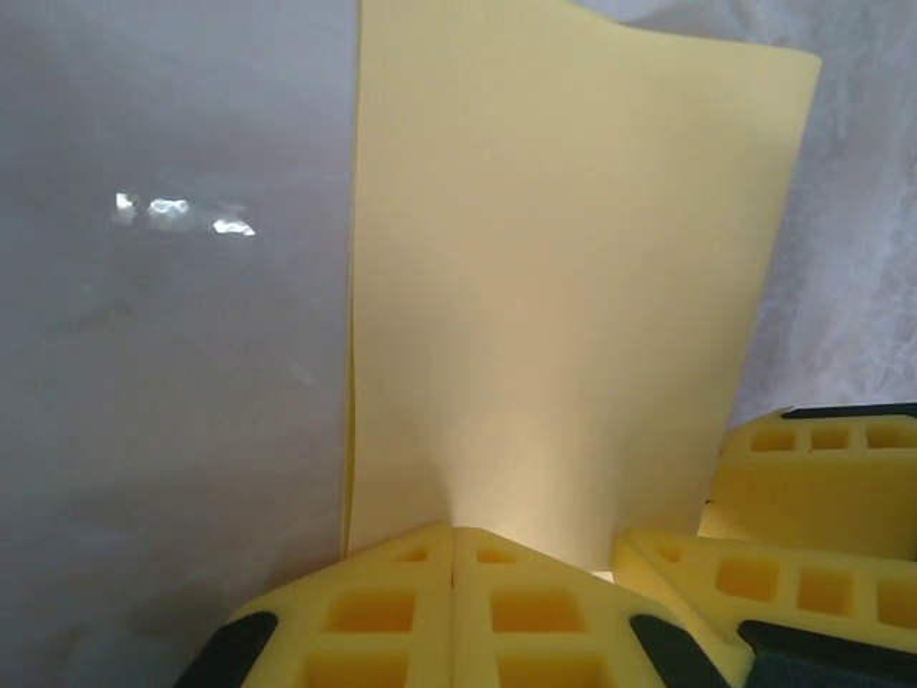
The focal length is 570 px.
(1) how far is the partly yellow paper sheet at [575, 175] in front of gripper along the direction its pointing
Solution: 0.9 in ahead.
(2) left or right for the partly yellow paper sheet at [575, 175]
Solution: Confirmed: right.
